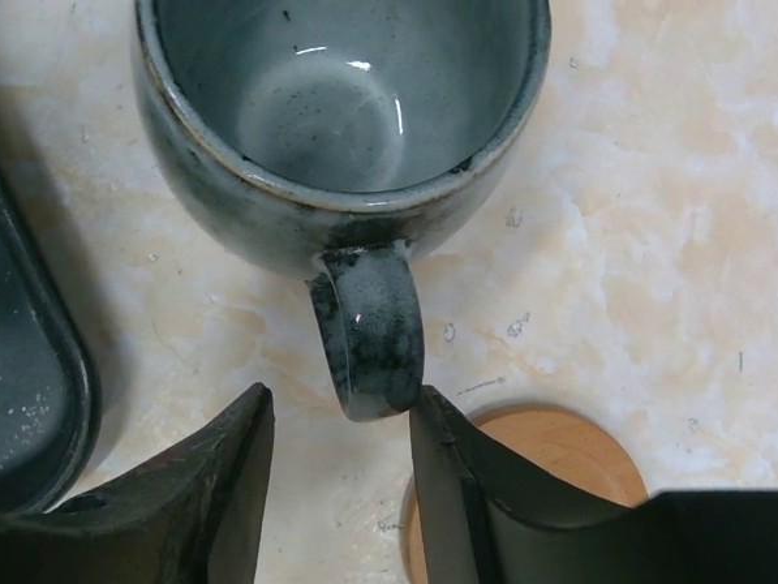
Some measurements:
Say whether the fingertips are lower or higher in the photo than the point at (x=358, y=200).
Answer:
Lower.
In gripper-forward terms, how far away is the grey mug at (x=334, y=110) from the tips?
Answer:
87 millimetres.
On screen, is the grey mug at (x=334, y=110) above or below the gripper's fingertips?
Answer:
Above.
